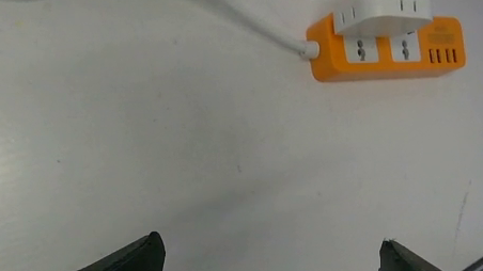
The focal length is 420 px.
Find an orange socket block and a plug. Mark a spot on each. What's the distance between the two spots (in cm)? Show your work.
Orange socket block: at (430, 51), depth: about 38.2 cm
Plug: at (377, 14), depth: about 28.6 cm
Offset across the image: about 6.9 cm
Depth offset = 38.2 - 28.6 = 9.6 cm
Distance = sqrt(offset across the image^2 + depth offset^2) = sqrt(6.9^2 + 9.6^2) = 11.8 cm
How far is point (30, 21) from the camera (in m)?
0.26
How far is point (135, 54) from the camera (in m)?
0.29
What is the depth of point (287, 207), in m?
0.35
